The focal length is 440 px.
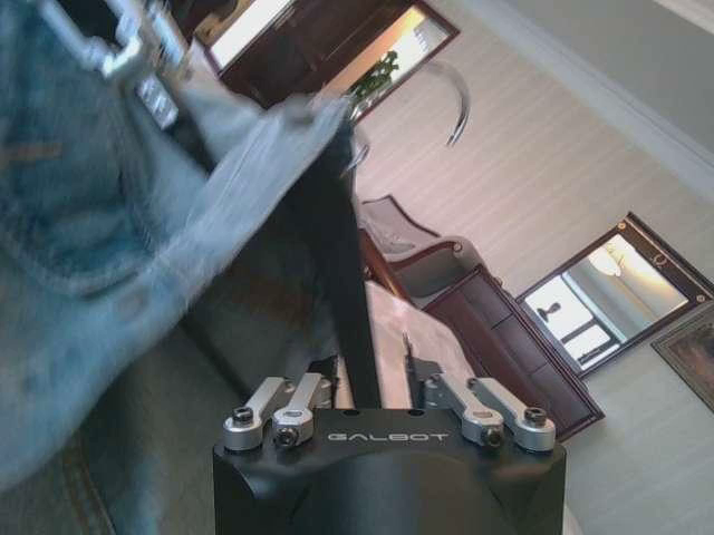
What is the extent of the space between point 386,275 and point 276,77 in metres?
3.42

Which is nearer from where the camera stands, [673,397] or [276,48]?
[673,397]

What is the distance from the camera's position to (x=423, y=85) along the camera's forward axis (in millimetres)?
3894

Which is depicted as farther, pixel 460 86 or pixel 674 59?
pixel 460 86

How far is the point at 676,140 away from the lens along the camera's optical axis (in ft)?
9.39

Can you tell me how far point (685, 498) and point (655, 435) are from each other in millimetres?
344

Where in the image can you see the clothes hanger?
(463, 104)

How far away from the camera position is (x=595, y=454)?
2686mm

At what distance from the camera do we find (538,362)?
8.451 feet

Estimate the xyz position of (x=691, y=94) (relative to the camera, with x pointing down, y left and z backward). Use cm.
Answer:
(-103.5, -198.7, -251.4)

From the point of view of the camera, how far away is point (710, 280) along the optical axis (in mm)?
2631

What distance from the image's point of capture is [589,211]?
119.90 inches

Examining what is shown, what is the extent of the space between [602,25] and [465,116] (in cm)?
113.5

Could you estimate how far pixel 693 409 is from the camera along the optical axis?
2.52m

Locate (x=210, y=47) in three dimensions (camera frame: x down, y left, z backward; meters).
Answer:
(-2.213, 1.395, -4.262)

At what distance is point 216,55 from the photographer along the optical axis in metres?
4.20

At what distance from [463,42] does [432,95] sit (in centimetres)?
54.2
